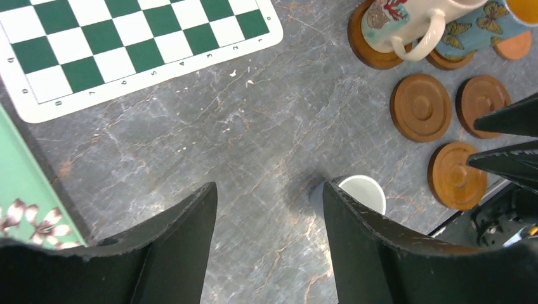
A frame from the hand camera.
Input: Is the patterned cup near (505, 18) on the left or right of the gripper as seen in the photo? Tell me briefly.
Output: Looks like right.
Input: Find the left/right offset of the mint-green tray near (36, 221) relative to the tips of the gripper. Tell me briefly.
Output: Around 10.2 inches to the left.
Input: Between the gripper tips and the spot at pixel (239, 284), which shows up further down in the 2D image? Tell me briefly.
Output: In the 2D image, the spot at pixel (239, 284) appears further down.
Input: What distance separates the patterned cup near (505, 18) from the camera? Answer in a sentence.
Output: I'd estimate 13.4 inches.
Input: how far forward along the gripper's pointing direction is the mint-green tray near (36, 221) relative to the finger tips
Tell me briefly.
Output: Something like 2.1 inches.
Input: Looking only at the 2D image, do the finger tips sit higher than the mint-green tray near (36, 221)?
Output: Yes.
